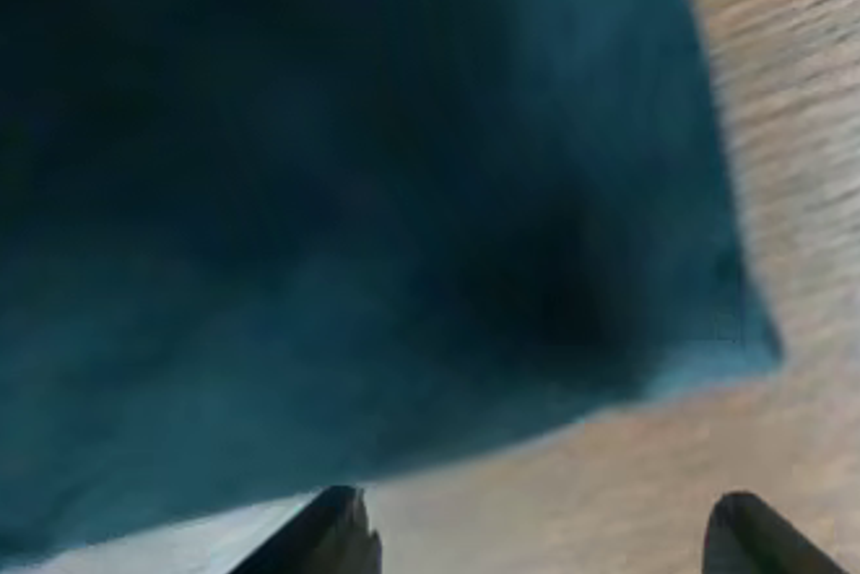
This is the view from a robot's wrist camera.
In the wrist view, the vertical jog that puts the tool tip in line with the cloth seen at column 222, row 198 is 0.023 metres up.
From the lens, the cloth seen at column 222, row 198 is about 0.123 metres away.
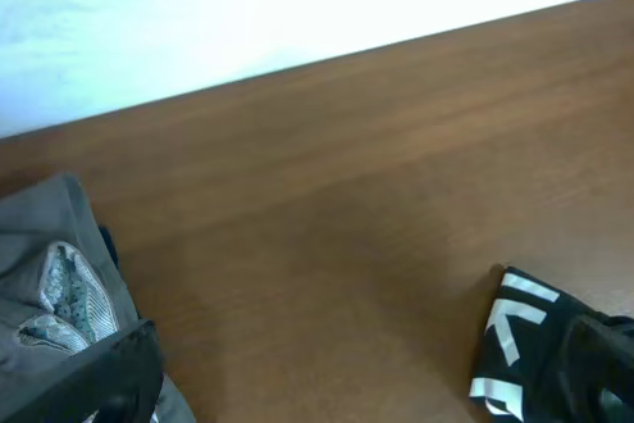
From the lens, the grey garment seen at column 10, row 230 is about 0.322 metres away.
